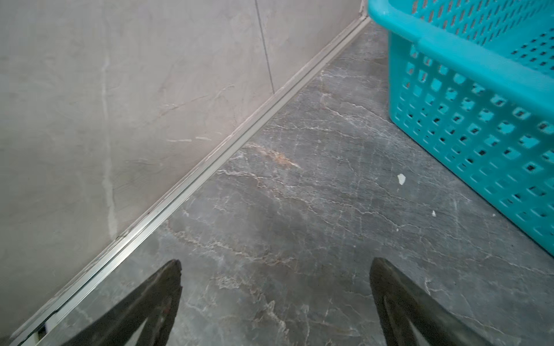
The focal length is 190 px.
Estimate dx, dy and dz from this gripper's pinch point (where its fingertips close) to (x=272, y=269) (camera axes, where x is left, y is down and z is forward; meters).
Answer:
(0.003, 0.028, 0.061)

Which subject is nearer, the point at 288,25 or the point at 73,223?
the point at 73,223

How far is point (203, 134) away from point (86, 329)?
0.222 metres

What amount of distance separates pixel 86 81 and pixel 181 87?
7.6 cm

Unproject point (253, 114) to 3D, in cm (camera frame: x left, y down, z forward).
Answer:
(3.6, -7.7, 31.2)

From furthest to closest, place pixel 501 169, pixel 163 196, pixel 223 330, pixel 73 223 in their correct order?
pixel 163 196 → pixel 73 223 → pixel 223 330 → pixel 501 169

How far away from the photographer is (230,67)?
9.58 inches

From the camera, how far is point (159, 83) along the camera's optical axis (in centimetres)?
19.5

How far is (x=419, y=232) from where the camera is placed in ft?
0.494

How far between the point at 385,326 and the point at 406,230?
0.089 m

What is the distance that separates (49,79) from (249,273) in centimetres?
20.3

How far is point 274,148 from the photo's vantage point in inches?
8.49

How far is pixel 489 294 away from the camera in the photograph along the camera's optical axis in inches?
4.97

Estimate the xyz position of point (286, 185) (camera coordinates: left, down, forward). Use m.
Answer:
(-0.010, 0.018, 0.191)

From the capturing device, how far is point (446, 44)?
98mm

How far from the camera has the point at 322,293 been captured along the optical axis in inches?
5.61

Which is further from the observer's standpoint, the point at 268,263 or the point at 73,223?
the point at 73,223

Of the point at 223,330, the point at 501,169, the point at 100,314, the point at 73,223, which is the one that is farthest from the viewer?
the point at 73,223

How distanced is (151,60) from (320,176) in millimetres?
189

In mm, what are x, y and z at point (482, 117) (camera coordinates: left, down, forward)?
(-123, -27, 116)

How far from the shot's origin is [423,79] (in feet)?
0.452

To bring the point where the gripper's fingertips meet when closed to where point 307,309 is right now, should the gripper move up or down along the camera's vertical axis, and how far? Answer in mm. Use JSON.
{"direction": "down", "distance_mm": 47}

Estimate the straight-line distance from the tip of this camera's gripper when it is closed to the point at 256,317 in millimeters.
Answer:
73

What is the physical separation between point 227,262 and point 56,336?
15.1 cm

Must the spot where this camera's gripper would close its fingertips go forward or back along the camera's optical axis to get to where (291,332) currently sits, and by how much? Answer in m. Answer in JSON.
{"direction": "forward", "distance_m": 0.040}

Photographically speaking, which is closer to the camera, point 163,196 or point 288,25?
point 163,196

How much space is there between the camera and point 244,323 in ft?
0.466
